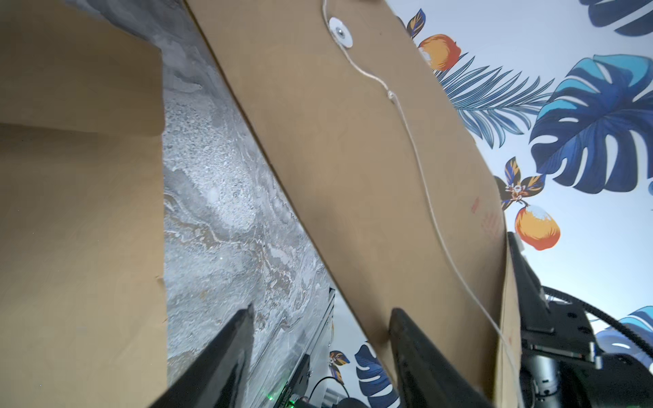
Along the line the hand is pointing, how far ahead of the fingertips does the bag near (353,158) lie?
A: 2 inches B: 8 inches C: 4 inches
A

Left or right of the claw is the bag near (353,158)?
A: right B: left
A

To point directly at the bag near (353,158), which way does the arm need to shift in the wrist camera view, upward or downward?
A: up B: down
A

